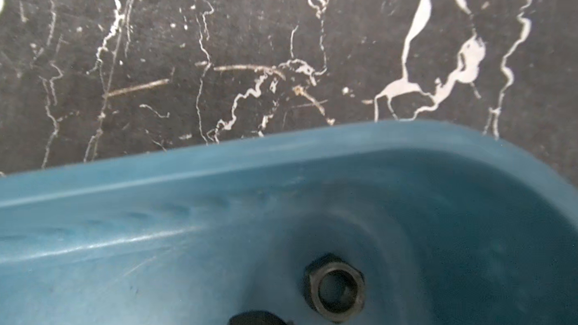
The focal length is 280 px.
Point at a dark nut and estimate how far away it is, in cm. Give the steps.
Location: (332, 279)
Edge pixels: (305, 271), (363, 307)
Apparent size = √((363 - 305)² + (307 - 271)²) = 68 px
Actual size ≈ 2.5 cm
Depth = focal length × actual size / apparent size = 280 × 2.5 / 68 = 10.3 cm
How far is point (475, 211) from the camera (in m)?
0.07
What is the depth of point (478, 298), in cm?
8.6
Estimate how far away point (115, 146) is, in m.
0.12
